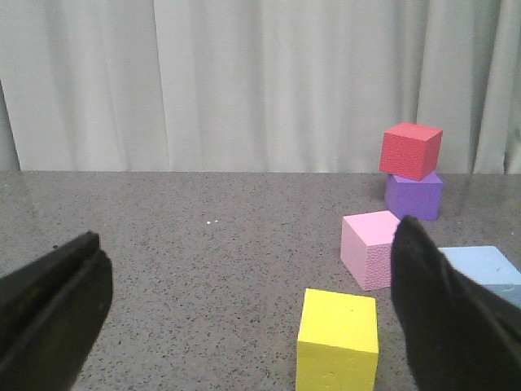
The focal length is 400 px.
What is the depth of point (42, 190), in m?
0.692
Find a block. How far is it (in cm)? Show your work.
Position in the image: (337, 342)
Edges: (298, 339), (378, 342)
Size in the image = sqrt((378 - 298)**2 + (342 - 339)**2) = 80 px
True size ~ 5.9 cm
Depth = focal length * true size / size in the image = 400 * 5.9 / 80 = 29.5 cm
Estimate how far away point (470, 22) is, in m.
0.613
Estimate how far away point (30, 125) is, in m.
0.735
